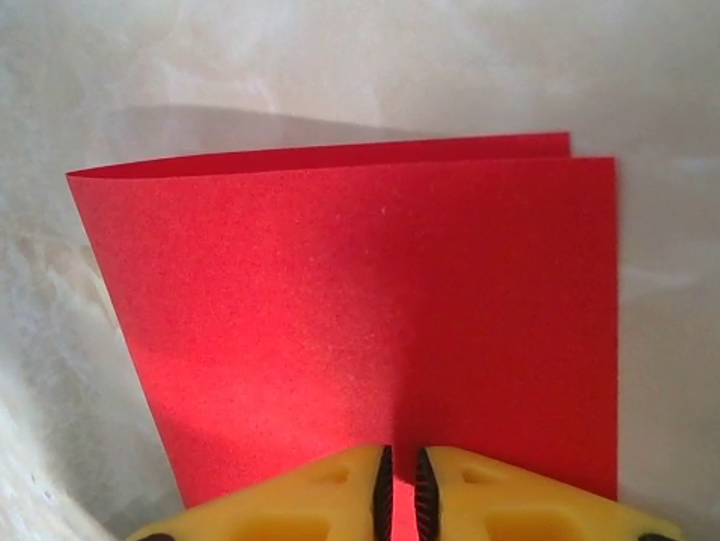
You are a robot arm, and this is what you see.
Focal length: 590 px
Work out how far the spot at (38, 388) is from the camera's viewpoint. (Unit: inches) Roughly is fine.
About 8 inches.
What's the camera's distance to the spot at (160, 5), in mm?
99 millimetres, roughly.
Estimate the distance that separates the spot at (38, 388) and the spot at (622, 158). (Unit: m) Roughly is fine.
About 0.19 metres.
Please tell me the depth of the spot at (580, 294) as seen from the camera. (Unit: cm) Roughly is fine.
7 centimetres from the camera.
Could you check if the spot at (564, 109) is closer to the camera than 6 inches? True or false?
true
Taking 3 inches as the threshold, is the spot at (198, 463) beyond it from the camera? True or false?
true
